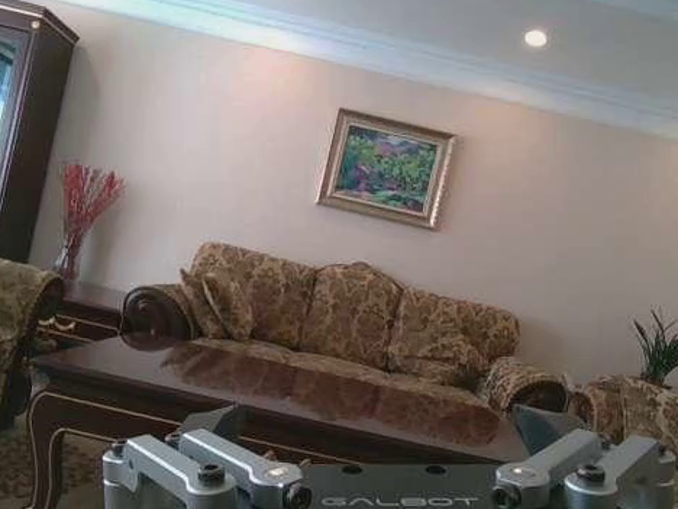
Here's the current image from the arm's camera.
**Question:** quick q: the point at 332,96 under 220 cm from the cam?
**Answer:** no

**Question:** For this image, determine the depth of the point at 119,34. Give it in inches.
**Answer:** roughly 150.9 in

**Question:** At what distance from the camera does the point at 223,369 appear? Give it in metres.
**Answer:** roughly 2.068 m

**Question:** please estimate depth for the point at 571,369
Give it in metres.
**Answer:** roughly 3.666 m

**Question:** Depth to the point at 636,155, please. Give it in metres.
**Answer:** roughly 3.735 m

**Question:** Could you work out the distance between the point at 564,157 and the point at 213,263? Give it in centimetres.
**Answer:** roughly 236.8 cm

